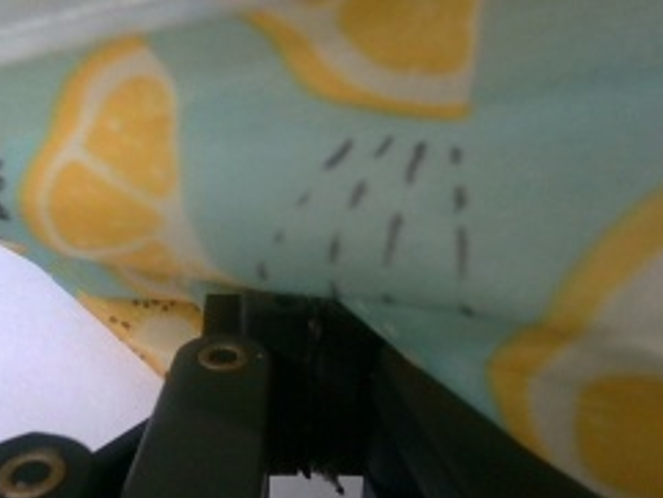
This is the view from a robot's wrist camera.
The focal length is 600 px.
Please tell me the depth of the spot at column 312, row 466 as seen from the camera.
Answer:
Roughly 84 millimetres.
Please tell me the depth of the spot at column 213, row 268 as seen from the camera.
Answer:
Roughly 90 millimetres.
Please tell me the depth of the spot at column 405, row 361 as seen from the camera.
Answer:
Roughly 79 millimetres.
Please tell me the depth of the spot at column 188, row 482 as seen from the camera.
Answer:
Roughly 53 millimetres.
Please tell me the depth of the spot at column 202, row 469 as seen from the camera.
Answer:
Roughly 55 millimetres.
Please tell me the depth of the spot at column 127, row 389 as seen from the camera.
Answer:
Roughly 122 millimetres.
